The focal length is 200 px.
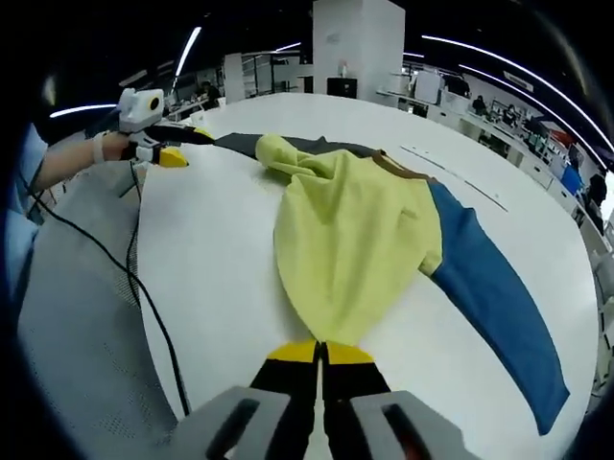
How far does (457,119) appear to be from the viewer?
1.406 metres

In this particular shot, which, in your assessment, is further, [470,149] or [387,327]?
[470,149]

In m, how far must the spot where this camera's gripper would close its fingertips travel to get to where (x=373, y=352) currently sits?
0.041

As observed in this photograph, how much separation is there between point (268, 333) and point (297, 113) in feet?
2.534

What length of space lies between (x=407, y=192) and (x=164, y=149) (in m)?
0.358

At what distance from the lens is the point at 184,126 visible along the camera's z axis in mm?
254

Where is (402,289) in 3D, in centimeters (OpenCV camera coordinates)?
(7.2, 3.7, 16.0)

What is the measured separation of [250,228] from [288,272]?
0.091 m

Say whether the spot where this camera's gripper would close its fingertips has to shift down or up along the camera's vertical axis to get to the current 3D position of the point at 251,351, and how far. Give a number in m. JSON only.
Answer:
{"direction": "down", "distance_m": 0.026}

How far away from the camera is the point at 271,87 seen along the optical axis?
4.611 meters

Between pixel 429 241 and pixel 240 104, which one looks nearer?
pixel 429 241

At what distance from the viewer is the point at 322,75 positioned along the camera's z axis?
2.155 m

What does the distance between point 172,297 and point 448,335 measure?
0.873 feet

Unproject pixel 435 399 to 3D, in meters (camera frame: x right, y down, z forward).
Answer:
(0.091, 0.119, 0.103)

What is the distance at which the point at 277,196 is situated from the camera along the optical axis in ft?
0.867

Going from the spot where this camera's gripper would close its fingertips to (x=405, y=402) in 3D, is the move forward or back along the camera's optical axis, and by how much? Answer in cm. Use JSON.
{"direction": "back", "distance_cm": 8.0}

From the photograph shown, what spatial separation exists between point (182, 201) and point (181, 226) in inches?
2.81

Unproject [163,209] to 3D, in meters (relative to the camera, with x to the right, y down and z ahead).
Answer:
(-0.260, -0.062, 0.263)

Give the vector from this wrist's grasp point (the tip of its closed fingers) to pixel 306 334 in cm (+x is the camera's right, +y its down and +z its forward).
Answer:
(-2.0, 1.4, 1.9)

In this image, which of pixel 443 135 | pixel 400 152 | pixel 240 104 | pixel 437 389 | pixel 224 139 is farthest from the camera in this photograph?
pixel 240 104

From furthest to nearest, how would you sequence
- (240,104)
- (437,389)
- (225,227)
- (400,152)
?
(240,104) > (400,152) > (225,227) > (437,389)

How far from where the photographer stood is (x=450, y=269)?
0.177 metres

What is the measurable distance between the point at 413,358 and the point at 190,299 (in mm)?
206

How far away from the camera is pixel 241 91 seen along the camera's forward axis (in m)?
4.303

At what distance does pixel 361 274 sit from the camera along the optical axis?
15.6cm

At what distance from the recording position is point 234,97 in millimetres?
4309

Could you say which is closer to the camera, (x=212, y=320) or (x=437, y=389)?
(x=437, y=389)
